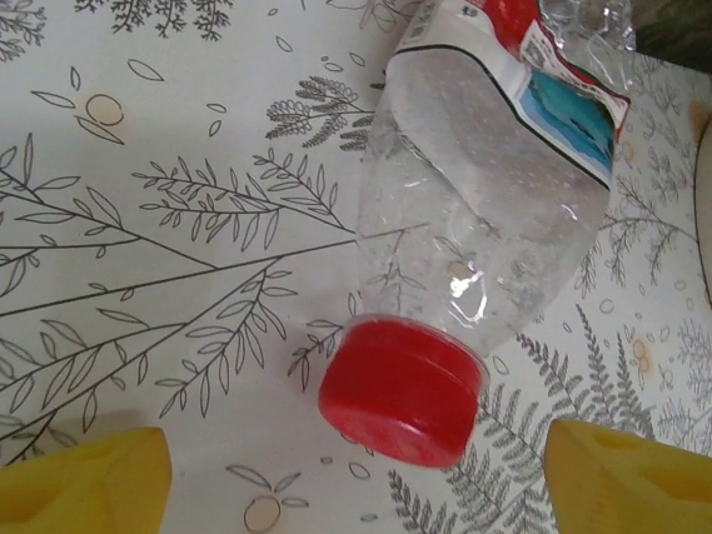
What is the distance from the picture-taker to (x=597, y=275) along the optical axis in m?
0.200

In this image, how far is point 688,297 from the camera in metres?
0.240

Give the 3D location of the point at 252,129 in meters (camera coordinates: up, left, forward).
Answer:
(0.036, 0.027, 0.125)

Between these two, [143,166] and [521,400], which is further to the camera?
[521,400]

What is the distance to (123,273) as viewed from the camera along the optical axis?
102 mm

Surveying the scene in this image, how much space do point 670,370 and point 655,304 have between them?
0.030m

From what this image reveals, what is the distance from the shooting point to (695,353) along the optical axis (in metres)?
0.233

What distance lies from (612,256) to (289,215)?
15.1cm

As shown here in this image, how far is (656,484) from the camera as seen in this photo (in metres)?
0.070

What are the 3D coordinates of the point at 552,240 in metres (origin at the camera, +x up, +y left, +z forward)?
(0.007, -0.050, 0.126)

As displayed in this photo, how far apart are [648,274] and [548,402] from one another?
0.314 feet

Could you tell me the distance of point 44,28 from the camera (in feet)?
0.336

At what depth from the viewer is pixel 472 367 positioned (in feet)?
0.325

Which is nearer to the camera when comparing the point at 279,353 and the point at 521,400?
the point at 279,353

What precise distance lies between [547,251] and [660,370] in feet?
0.428

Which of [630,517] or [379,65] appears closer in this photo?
[630,517]

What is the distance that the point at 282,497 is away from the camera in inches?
4.41

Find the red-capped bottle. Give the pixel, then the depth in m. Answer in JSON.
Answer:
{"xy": [491, 208], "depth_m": 0.119}
